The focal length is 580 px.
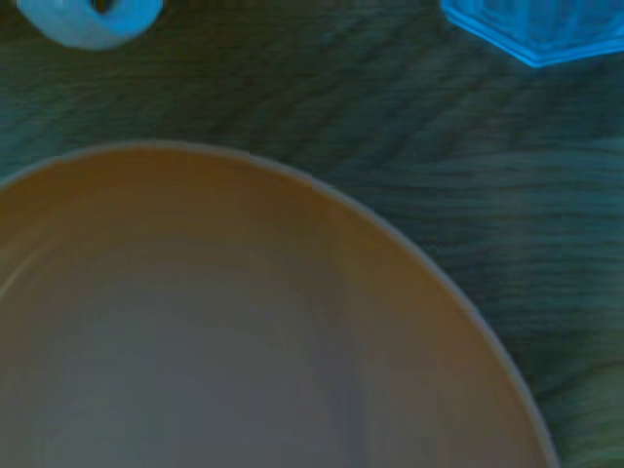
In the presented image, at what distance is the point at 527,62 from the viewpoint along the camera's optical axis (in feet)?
0.451

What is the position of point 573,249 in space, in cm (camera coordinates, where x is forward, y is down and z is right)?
(13.8, 0.3, 5.9)

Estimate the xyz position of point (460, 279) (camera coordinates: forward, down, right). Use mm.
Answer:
(145, 10, 35)

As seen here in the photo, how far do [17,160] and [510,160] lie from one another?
0.469ft

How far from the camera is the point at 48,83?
0.575 ft

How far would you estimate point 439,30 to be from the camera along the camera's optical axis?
0.144 m

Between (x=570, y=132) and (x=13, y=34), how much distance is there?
161 millimetres

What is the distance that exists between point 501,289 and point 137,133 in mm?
108

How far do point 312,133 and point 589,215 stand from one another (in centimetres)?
7.0

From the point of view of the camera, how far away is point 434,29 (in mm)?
144

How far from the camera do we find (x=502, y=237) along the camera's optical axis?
14.2 centimetres

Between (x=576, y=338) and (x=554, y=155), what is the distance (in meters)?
0.044

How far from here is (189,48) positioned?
0.162 metres

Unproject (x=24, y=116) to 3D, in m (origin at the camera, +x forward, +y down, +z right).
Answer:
(0.178, -0.036, -0.089)

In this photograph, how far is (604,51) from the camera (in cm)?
13.0

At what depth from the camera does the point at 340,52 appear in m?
0.151

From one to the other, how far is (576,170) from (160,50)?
4.49 inches

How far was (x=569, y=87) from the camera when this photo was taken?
13.6cm
